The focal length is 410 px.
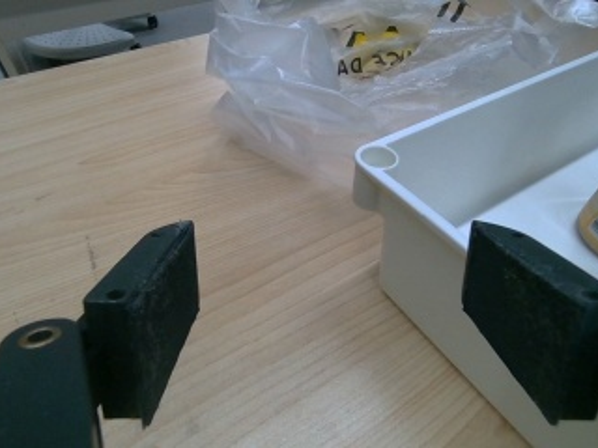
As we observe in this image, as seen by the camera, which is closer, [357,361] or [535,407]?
[535,407]

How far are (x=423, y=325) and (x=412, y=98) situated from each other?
11.4cm

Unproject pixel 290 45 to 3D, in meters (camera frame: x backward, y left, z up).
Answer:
(-0.247, 0.005, 0.109)

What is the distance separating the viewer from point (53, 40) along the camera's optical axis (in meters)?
1.596

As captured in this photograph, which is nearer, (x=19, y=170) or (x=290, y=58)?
(x=290, y=58)

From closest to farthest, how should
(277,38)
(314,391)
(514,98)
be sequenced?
(314,391)
(514,98)
(277,38)

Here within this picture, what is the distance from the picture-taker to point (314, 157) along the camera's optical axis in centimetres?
25.7

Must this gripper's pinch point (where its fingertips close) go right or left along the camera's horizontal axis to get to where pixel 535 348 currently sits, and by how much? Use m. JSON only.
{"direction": "right", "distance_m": 0.039}

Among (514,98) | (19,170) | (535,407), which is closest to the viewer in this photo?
(535,407)

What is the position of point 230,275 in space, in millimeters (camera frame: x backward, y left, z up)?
(-233, 39, -30)

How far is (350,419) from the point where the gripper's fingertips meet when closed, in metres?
0.104

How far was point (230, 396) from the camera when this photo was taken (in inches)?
7.30

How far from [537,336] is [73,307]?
8.67 inches

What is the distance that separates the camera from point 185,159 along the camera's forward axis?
1.007 ft

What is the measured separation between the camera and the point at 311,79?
0.815ft

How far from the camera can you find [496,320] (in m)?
0.090

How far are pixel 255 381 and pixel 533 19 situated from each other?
361 millimetres

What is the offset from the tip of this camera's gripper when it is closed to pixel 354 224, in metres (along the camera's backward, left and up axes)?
(-0.147, -0.029, 0.007)

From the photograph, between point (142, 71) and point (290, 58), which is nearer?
point (290, 58)

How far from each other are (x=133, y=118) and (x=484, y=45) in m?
0.274

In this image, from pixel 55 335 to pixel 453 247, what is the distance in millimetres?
127

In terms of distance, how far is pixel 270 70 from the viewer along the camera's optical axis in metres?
0.230

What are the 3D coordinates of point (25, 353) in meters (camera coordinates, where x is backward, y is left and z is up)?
(-0.060, 0.042, -0.020)

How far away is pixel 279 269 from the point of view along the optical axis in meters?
0.236

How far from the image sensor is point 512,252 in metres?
0.085

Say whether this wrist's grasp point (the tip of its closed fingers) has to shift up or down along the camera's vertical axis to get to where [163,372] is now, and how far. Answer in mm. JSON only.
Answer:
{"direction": "down", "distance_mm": 22}

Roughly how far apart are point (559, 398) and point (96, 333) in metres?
0.082
